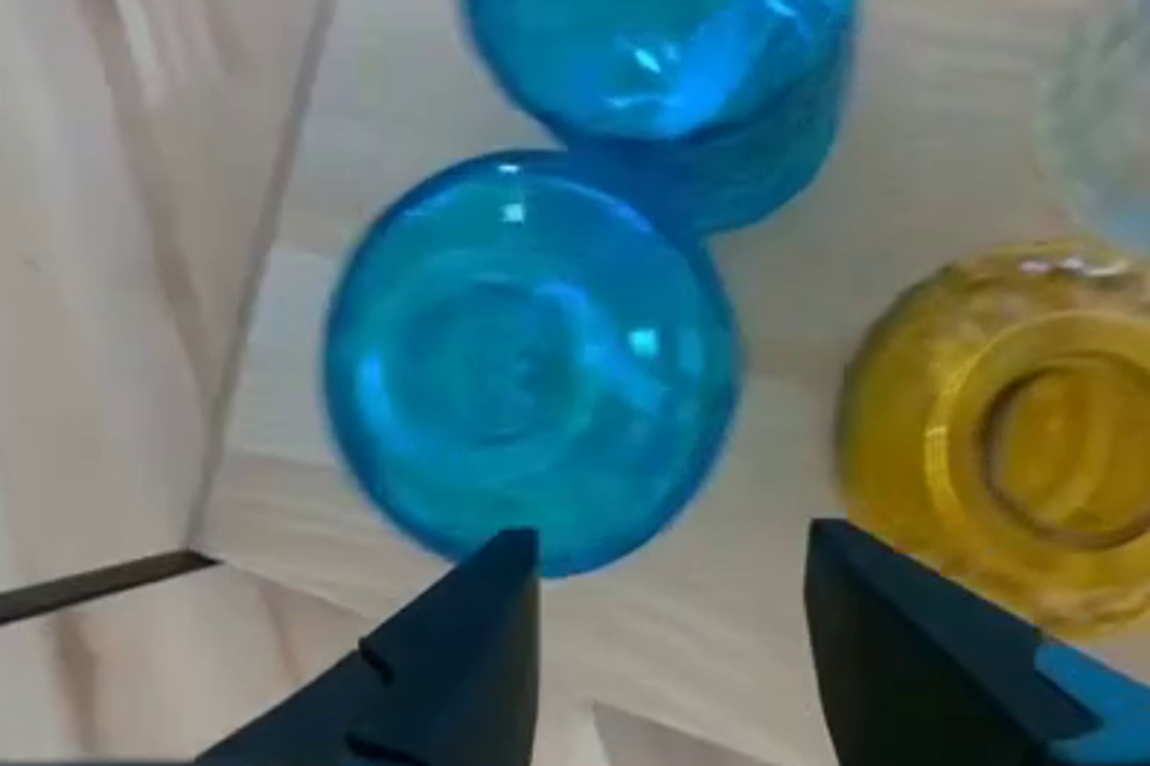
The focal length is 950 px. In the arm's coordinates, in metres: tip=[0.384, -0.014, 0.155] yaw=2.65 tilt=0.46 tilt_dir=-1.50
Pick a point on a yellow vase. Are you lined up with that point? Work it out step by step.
Yellow vase: pixel (1049, 400)
Spot straight below the gripper: (760, 497)
Gap right in the image ≈ 0.045 m
Gap up in the image ≈ 0.020 m
Image right, in the arm's axes = (cos(yaw), sin(yaw)) = (cos(2.65), sin(2.65)) = (-0.882, 0.472)
Image up, in the arm's axes = (-sin(yaw), cos(yaw)) = (-0.472, -0.882)
Move = gap right * image right + gap up * image up = 0.045 * (-0.882, 0.472) + 0.020 * (-0.472, -0.882) = (-0.049, 0.004) m
Goal = tip + move = (0.384, -0.014) + (-0.049, 0.004) = (0.335, -0.010) m
Length of the move = sqrt((-0.049)^2 + 0.004^2) = 0.049 m
Lined up (within 0.02 m)? 0.049 >= 0.02, so no
